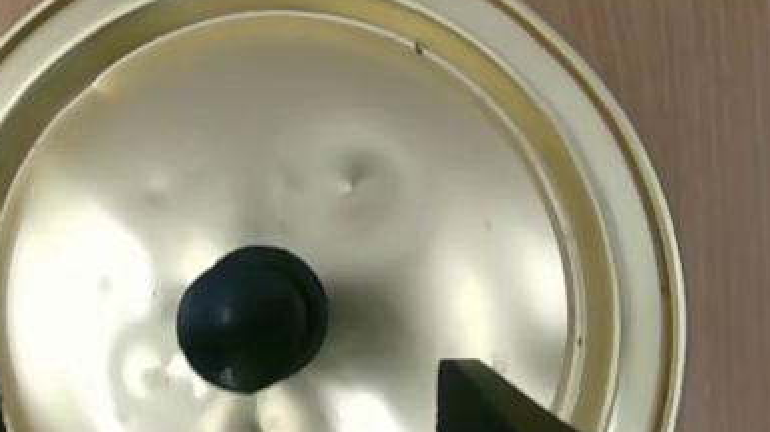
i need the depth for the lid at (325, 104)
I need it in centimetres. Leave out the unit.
16.6
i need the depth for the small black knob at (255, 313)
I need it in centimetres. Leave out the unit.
13.8
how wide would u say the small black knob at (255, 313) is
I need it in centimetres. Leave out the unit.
3.0
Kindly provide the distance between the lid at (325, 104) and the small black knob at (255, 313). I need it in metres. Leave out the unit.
0.051
